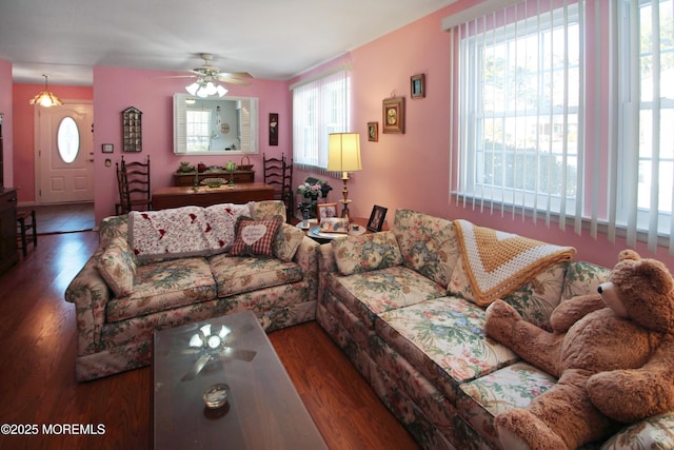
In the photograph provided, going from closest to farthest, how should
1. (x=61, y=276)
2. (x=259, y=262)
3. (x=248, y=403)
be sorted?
(x=248, y=403) < (x=259, y=262) < (x=61, y=276)

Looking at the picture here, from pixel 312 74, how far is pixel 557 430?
210 inches

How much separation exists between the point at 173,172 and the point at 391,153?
3.87 metres

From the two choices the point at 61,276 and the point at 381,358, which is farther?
the point at 61,276

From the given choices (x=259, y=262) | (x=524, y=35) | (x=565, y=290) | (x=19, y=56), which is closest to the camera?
(x=565, y=290)

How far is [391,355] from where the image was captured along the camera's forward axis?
2.05 meters

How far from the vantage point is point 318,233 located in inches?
133

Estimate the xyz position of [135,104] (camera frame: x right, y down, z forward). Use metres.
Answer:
(-2.94, -1.75, 5.96)

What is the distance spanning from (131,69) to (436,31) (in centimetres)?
460

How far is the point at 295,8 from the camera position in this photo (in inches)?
129

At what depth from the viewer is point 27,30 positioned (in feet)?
13.0

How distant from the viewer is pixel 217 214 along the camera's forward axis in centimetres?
334

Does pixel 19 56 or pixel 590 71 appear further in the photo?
pixel 19 56

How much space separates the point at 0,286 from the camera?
3766 mm

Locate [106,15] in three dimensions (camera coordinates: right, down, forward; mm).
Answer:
(-1943, -1770, 3455)

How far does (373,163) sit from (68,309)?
119 inches

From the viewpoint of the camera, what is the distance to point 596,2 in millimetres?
2061

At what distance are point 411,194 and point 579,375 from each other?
2.39 meters

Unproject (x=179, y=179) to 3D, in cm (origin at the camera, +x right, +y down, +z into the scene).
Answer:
(-237, -68, 616)

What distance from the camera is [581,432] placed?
1.27 m

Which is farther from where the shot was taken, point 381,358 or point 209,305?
point 209,305

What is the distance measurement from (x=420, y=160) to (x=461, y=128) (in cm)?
57

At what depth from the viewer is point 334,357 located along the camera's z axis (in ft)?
8.50
